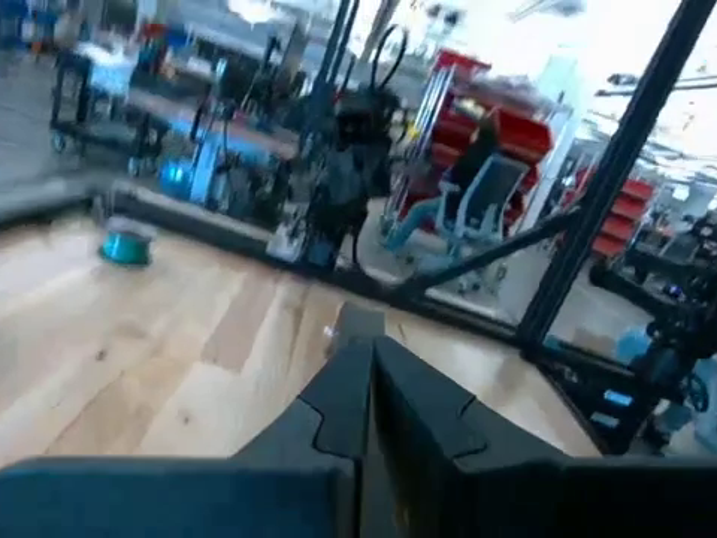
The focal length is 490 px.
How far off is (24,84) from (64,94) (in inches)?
27.68

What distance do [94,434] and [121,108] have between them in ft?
11.26

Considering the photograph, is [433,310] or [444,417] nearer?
[444,417]

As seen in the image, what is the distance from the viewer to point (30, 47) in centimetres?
355.9

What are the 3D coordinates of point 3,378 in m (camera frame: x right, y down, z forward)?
(-0.251, 0.078, 0.323)

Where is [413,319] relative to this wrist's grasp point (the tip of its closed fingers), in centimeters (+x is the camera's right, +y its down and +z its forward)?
(7.6, 5.4, 60.5)

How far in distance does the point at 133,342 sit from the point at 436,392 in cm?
40.4

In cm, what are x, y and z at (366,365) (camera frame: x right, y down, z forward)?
(0.1, 1.7, 8.8)

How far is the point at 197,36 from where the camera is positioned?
10.521 ft

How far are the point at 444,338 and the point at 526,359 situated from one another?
14.7 centimetres

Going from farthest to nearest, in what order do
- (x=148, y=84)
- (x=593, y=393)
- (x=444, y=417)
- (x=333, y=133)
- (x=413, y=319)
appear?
1. (x=148, y=84)
2. (x=593, y=393)
3. (x=413, y=319)
4. (x=333, y=133)
5. (x=444, y=417)

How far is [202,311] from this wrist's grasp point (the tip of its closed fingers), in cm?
43.9

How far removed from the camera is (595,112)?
3.78 metres

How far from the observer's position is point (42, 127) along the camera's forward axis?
354.3 centimetres

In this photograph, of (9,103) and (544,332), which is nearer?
(544,332)

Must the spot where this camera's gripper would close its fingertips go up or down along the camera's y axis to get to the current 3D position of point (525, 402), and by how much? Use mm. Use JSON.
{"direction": "down", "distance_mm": 136}

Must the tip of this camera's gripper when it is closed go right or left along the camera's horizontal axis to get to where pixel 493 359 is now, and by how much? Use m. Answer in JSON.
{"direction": "right", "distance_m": 0.179}

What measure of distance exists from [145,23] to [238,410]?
3658 mm

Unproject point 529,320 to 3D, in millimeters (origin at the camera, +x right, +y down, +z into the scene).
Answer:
(267, 81, 776)

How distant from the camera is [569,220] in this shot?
748 millimetres

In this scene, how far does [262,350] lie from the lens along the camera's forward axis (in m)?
0.48

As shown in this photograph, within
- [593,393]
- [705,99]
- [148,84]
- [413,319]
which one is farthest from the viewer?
[705,99]

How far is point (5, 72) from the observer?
364.0 centimetres

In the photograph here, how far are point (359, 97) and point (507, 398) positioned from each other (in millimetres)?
396

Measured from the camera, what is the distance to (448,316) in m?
0.74

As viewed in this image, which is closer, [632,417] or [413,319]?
[413,319]

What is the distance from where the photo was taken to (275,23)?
311.3cm
